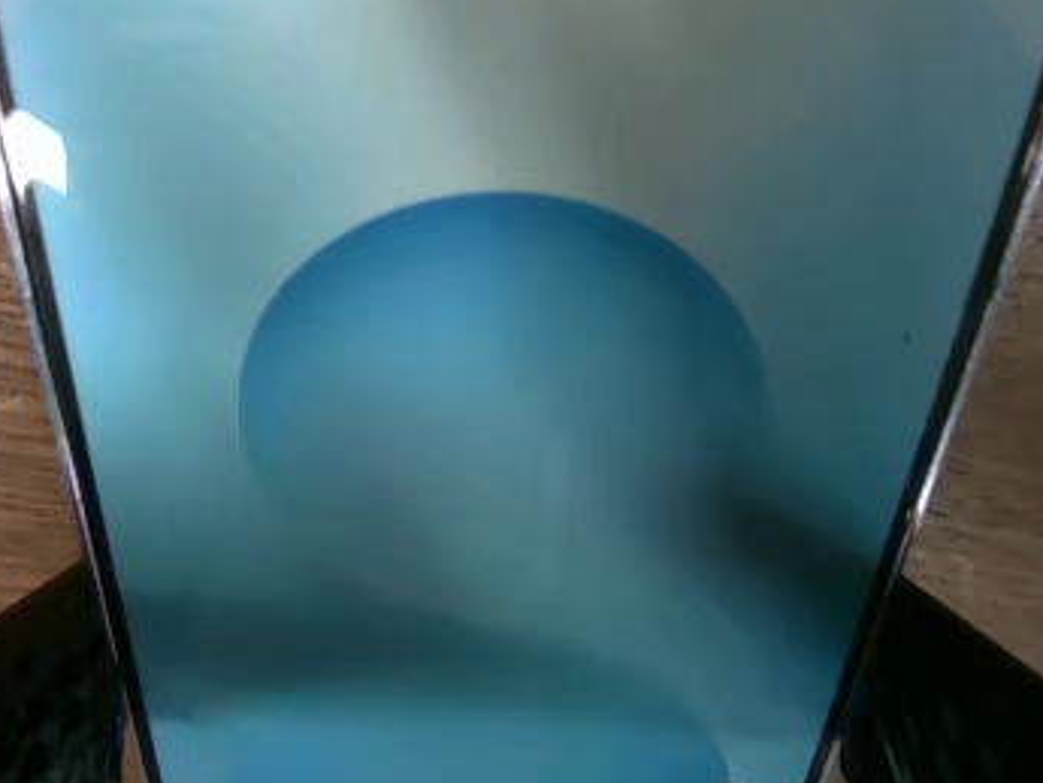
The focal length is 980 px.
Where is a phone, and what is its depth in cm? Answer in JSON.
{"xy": [521, 71], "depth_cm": 6.2}
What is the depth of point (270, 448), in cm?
7.4
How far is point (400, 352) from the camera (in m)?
0.070
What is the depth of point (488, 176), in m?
0.065
